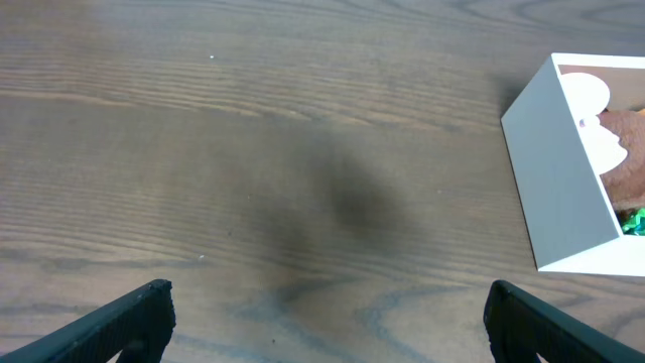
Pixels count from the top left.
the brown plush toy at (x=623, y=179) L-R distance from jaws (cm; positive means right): 26.5
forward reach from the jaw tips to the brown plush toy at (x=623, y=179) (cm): 18.9
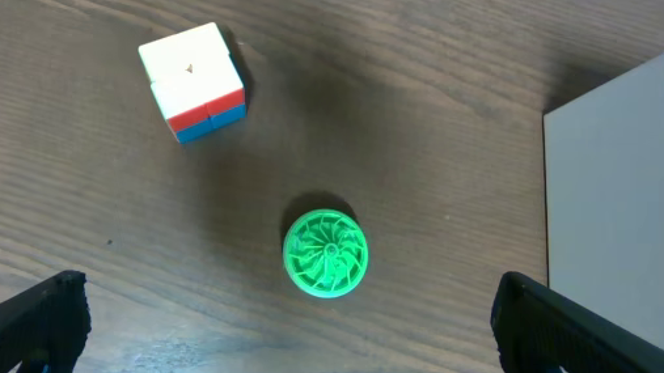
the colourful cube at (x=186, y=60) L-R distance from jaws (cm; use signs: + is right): -5.7
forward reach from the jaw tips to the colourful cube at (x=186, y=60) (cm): 17.5
